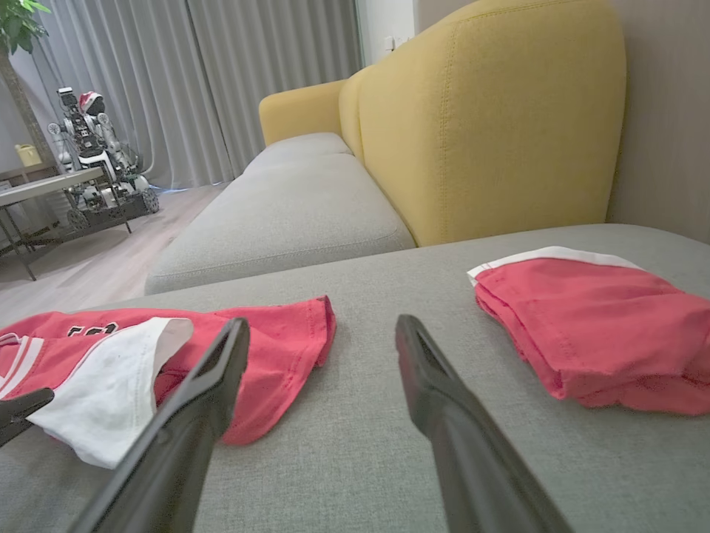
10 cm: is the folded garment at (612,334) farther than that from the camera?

Yes.

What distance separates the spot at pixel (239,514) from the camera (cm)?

From the viewpoint of this photo, the spot at pixel (239,514) is 20.7 cm away.

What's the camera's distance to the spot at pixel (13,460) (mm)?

In this image, the depth of the spot at pixel (13,460) is roughly 251 mm.

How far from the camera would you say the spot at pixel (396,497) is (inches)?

The estimated depth of the spot at pixel (396,497) from the camera is 8.2 in.

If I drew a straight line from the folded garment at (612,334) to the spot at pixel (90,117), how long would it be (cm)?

From the folded garment at (612,334) to the spot at pixel (90,117) it is 314.7 cm.

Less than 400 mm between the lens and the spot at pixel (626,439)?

Yes.

